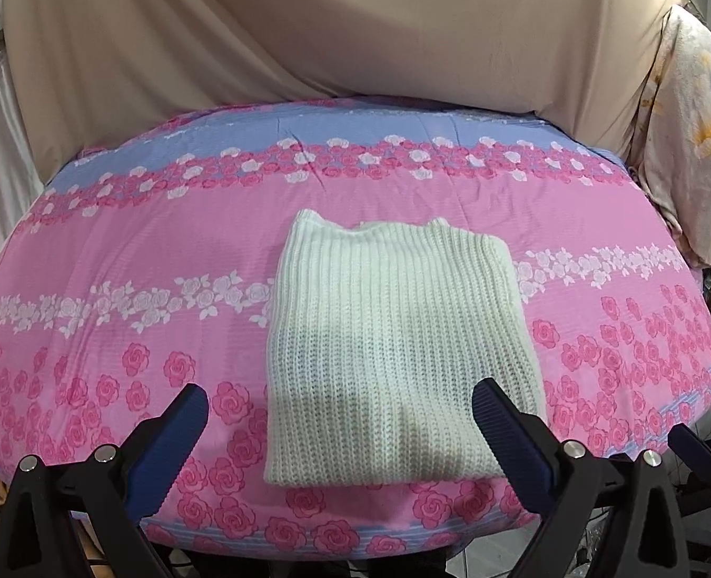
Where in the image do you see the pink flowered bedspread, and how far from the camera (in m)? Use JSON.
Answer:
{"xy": [117, 273], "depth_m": 0.346}

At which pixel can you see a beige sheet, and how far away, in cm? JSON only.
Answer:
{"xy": [338, 25], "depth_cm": 45.3}

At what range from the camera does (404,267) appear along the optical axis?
28.9cm

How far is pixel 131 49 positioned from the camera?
0.435 m

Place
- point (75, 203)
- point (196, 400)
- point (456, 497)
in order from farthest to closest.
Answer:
1. point (75, 203)
2. point (456, 497)
3. point (196, 400)

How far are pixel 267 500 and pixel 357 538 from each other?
8.0 cm

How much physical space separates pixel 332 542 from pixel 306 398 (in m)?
0.129

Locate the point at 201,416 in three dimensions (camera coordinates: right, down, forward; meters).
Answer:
(-0.055, 0.047, 0.102)

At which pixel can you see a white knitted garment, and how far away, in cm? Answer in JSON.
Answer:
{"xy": [398, 362], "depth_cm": 24.0}

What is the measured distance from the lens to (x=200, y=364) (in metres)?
0.289

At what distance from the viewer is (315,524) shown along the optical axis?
0.674 ft

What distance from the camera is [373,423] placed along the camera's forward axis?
0.663ft

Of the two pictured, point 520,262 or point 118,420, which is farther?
point 520,262

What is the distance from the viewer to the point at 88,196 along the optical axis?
45.2 cm

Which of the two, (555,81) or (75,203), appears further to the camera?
(555,81)

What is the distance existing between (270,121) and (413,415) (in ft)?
2.000

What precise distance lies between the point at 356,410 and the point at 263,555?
16.3 cm

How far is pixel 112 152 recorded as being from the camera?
0.549 meters

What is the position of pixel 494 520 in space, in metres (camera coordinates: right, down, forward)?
(0.123, 0.199, 0.208)

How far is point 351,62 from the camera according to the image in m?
0.556
